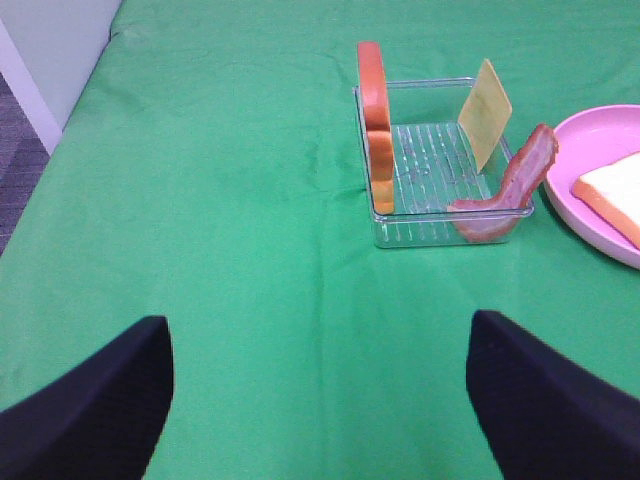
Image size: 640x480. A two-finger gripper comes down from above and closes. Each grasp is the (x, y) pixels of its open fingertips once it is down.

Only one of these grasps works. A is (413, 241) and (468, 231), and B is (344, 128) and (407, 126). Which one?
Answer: B

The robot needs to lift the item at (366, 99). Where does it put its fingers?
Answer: [[455, 146], [562, 166]]

